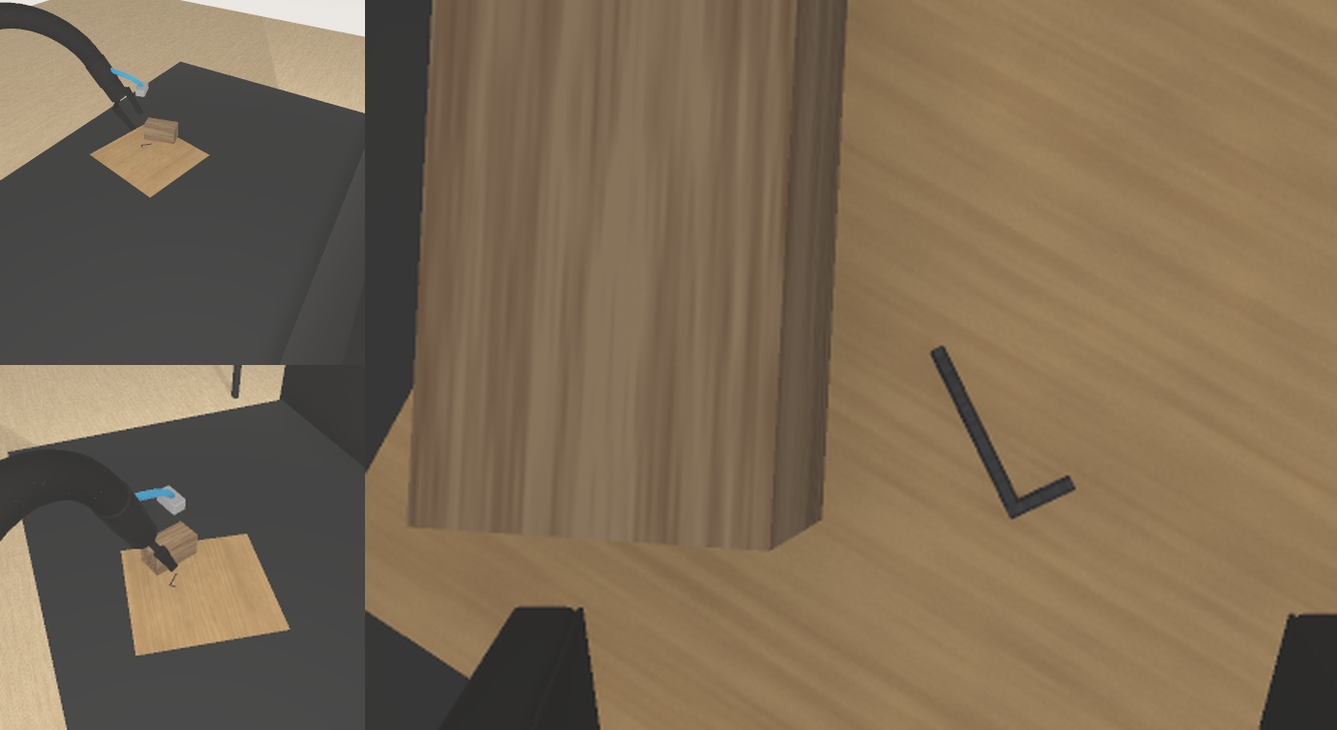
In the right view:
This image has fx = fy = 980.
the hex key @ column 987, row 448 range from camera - 20 cm
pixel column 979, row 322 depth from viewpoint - 20 cm
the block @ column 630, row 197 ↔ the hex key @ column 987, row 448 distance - 9 cm
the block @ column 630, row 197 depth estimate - 15 cm
